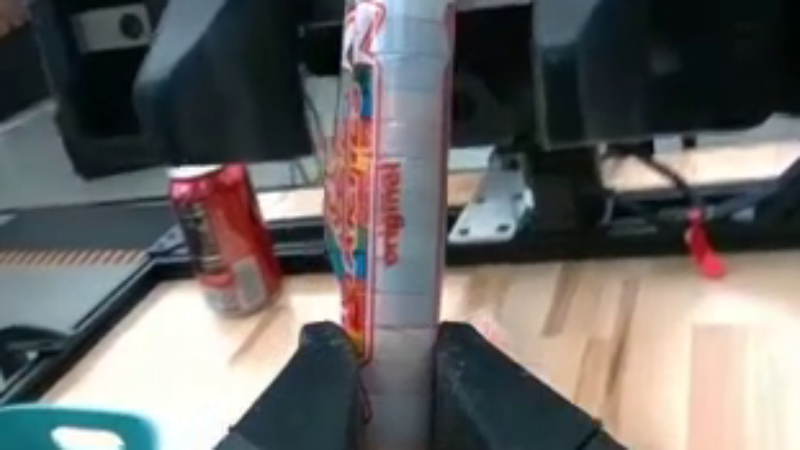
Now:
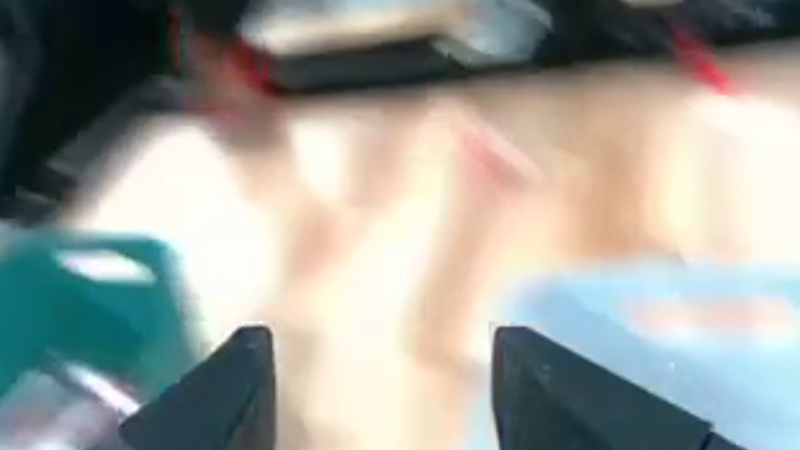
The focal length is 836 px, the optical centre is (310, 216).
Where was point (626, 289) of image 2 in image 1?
out of view
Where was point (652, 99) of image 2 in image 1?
[642, 290]
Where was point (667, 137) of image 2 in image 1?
[653, 330]
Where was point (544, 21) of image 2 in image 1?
[537, 208]
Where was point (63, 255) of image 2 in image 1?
[45, 427]
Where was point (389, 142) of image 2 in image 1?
hidden
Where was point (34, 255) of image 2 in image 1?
[16, 426]
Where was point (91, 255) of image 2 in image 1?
[73, 429]
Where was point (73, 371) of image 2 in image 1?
out of view
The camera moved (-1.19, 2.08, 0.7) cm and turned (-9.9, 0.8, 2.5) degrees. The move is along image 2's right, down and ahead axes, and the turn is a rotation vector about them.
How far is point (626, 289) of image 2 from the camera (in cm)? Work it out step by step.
Same point in image 1: out of view, so can't triangulate
Depth: about 29.7 cm
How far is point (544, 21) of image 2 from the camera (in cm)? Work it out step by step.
Same point in image 1: (537, 208)
Lens distortion: small
Without the rotation = (537, 208) rotated by (9.9, -0.8, -2.5) degrees = (525, 52)
Parallax in y = 52 - 21 = 31 px
Pixels from centre = 52 - 216 = -164 px
Depth = (focal length * move down - pixels from centre * move ahead) / parallax = (836 * 2.08 - (-164) * 0.7) / 31 = (1738.88 - (-114.8)) / 31 = 1853.68 / 31 = 59.8 cm
